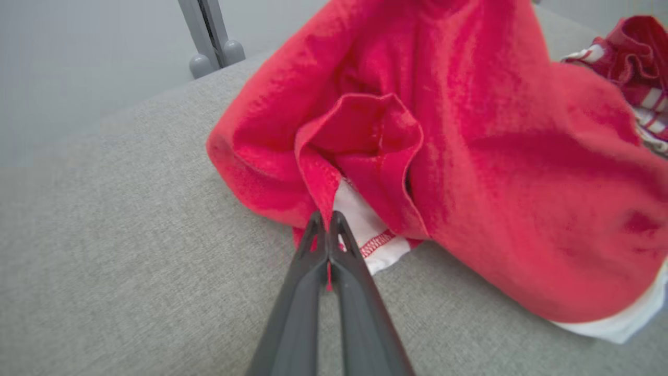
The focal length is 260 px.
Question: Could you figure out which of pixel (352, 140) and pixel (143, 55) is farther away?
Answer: pixel (143, 55)

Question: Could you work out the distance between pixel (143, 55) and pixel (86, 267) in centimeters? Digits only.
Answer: 42.5

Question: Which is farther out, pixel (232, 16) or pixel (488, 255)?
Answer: pixel (232, 16)

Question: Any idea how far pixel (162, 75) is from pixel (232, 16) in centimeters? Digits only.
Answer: 16.9

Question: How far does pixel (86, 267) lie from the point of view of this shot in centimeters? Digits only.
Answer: 13.5

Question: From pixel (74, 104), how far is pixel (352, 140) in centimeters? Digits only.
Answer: 51.1

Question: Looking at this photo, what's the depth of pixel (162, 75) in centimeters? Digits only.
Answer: 44.8

